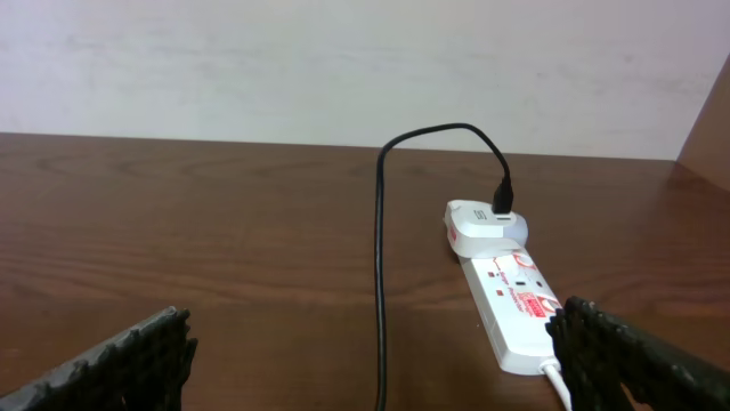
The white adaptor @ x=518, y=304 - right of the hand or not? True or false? true
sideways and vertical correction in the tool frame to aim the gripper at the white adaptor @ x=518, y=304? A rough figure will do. right by 12 centimeters; down by 12 centimeters
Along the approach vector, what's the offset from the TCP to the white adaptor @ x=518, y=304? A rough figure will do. 16 centimeters
